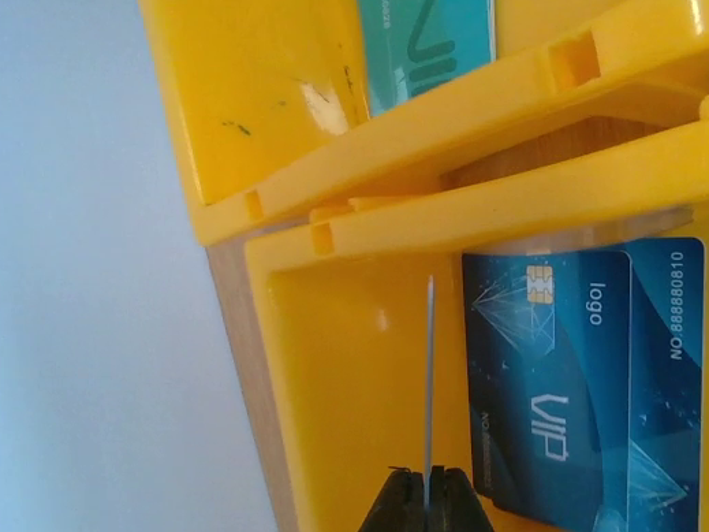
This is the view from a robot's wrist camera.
Turn the photo upside down with a half-turn. Is the blue card located at (665, 264) then to the left or right of the thin credit card located at (547, 319)? Left.
Would 'it's to the right of the blue card located at (665, 264)' be a correct hint for locating the thin credit card located at (547, 319) in this photo? No.
